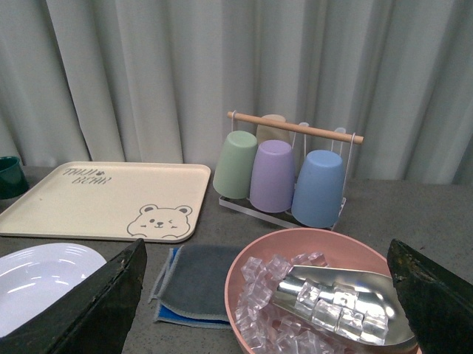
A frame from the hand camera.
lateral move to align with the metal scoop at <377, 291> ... right: 138 millimeters
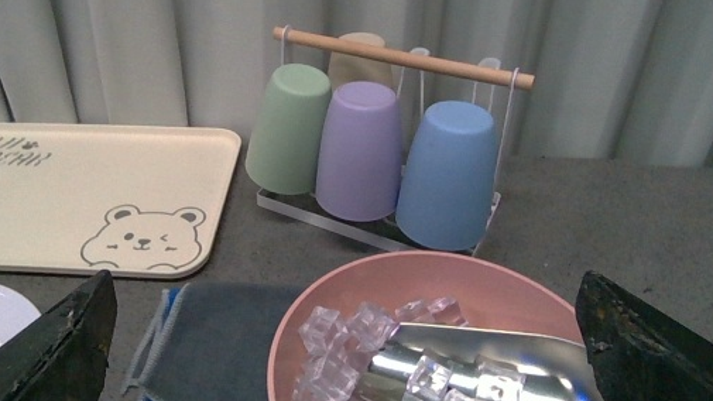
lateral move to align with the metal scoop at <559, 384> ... right: 137 millimeters
